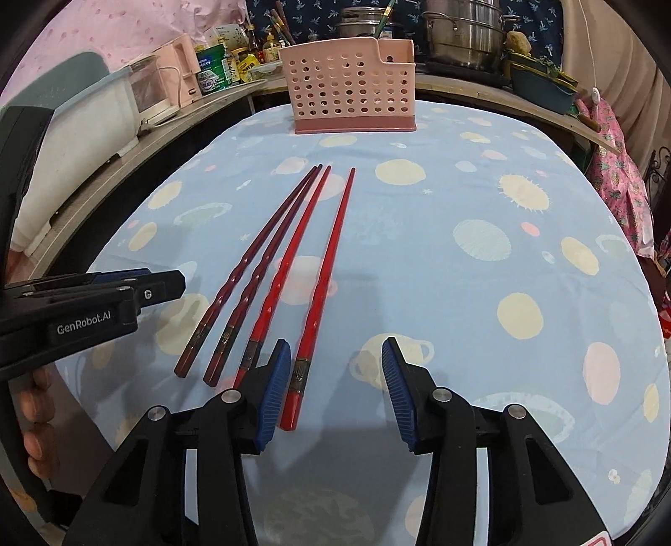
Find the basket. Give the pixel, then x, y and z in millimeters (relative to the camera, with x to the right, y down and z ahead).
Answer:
[350,97], at (18, -256, 294)

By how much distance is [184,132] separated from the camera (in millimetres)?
387

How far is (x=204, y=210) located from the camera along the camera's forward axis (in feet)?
0.817

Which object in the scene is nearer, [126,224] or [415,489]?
[415,489]

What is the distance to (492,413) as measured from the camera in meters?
0.069

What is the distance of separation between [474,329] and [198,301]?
18.8 centimetres

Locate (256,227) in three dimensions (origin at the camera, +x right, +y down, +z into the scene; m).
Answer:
(-0.071, -0.047, 0.216)

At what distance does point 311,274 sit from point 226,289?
6.3 cm

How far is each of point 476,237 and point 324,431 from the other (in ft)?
0.561

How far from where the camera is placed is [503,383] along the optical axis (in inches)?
4.46

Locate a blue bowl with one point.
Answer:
[541, 84]

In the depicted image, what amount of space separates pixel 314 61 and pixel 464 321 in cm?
35.7

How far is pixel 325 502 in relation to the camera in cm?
9.0

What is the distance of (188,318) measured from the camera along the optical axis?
0.165 m

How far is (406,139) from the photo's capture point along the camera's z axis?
0.298 meters

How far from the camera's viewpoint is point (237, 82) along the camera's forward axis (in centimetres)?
76.2

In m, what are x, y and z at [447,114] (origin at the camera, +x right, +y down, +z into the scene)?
(0.203, -0.309, 0.375)

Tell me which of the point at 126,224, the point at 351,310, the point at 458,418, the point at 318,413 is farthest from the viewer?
the point at 126,224

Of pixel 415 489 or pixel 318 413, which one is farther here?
pixel 318 413
